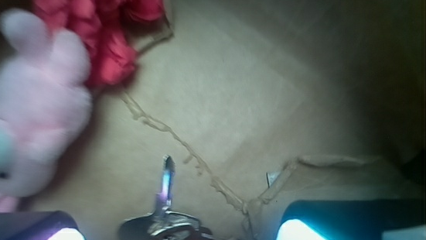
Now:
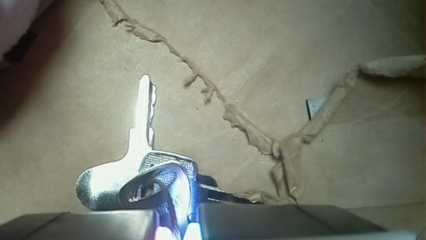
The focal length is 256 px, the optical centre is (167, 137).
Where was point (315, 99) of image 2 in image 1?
[272, 172]
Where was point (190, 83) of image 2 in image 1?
[188, 160]
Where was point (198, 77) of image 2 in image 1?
[193, 156]
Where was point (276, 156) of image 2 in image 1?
[245, 212]
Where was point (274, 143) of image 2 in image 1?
[244, 203]
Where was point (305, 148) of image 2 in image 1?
[265, 206]
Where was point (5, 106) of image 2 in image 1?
[56, 175]
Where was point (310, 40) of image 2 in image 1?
[270, 132]
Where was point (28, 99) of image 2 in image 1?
[73, 170]
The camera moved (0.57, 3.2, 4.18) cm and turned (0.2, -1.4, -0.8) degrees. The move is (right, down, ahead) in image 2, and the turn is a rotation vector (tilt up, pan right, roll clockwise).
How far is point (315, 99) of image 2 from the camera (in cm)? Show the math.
Same point in image 1: (272, 172)
Lens distortion: small
Without the rotation = (272, 172) rotated by (-0.2, 1.4, 0.8) degrees = (279, 175)
Parallax in y = 175 - 99 = 76 px
Pixels from centre = 175 - 137 = 38 px
Depth = (focal length * move down - pixels from centre * move ahead) / parallax = (256 * 3.2 - 38 * 4.18) / 76 = (819.2 - 158.84) / 76 = 660.36 / 76 = 8.7 cm
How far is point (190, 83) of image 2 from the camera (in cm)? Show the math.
Same point in image 1: (188, 160)
Lens distortion: small
Without the rotation = (188, 160) rotated by (-0.2, 1.4, 0.8) degrees = (194, 161)
Parallax in y = 161 - 83 = 78 px
Pixels from centre = 161 - 137 = 24 px
Depth = (focal length * move down - pixels from centre * move ahead) / parallax = (256 * 3.2 - 24 * 4.18) / 78 = (819.2 - 100.32) / 78 = 718.88 / 78 = 9.2 cm
